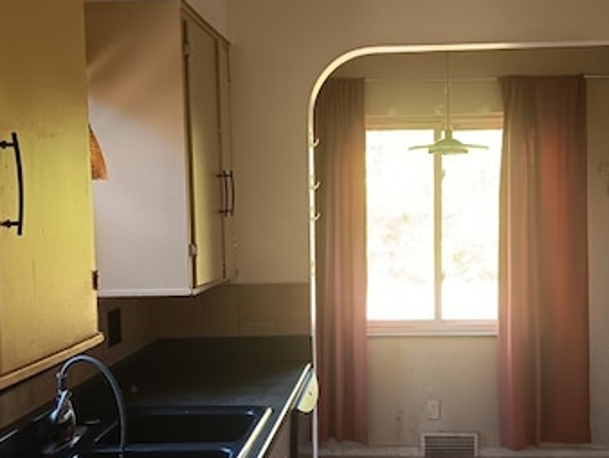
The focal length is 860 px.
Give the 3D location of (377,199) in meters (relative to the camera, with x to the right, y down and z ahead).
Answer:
(0.44, -0.18, 5.14)

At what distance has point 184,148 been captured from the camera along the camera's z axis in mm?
2682

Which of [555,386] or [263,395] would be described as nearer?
[263,395]

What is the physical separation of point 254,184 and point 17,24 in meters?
1.96

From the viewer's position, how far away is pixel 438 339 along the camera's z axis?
199 inches

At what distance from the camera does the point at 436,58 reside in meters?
4.97

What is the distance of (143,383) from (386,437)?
2.39 m

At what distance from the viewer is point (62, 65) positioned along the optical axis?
1.70 metres

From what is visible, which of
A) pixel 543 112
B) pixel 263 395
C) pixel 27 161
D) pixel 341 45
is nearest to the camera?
pixel 27 161

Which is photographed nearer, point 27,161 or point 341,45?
point 27,161

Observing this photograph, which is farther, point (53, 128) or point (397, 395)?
point (397, 395)

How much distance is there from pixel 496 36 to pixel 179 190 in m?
1.45

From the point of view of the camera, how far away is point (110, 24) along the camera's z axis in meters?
2.66

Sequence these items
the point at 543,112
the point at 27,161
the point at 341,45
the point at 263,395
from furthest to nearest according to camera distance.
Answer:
the point at 543,112
the point at 341,45
the point at 263,395
the point at 27,161

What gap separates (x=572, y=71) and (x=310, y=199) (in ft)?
7.28

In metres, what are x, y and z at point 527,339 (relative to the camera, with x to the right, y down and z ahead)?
(1.29, 0.64, 4.89)

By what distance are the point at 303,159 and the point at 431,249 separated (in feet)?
6.23

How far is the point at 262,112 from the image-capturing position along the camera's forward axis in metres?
3.44

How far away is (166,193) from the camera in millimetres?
2664

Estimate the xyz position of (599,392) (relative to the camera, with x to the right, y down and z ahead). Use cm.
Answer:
(175, 97, 496)

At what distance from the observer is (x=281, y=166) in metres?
3.43

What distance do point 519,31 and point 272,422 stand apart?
182 cm

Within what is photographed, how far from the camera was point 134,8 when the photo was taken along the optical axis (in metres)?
2.65
